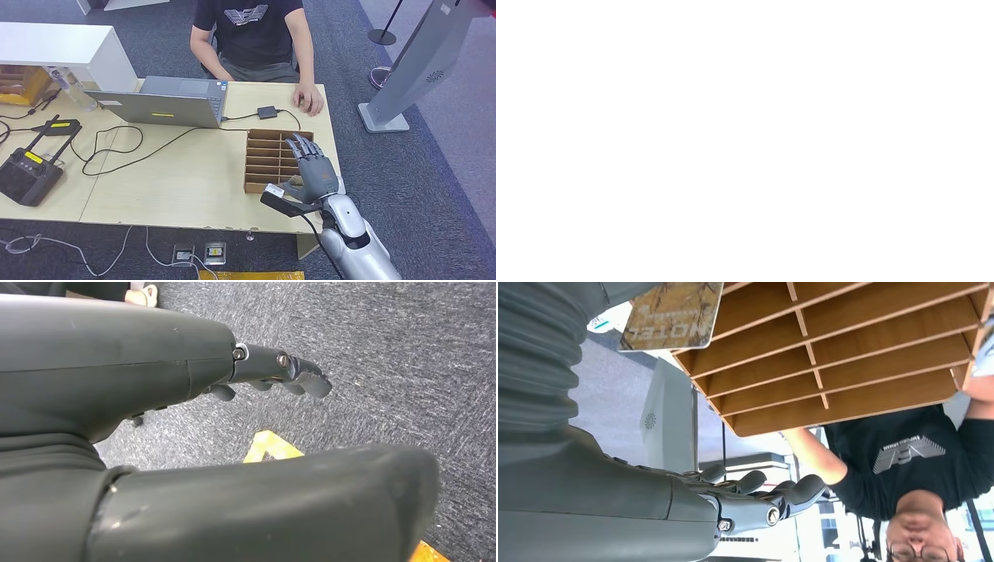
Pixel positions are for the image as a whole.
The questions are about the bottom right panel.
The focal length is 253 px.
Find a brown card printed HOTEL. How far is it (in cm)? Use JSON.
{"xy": [673, 310], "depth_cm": 13.3}
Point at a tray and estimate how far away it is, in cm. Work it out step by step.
Position in the image: (849, 352)
Opposite edges: (675, 359), (973, 359)
Apparent size = 973 - 675 = 298 px
Actual size ≈ 20.8 cm
Distance = focal length * actual size / apparent size = 253 * 20.8 / 298 = 17.7 cm
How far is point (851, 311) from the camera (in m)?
0.160
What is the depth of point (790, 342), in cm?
17.5
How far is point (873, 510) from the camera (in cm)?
78.0
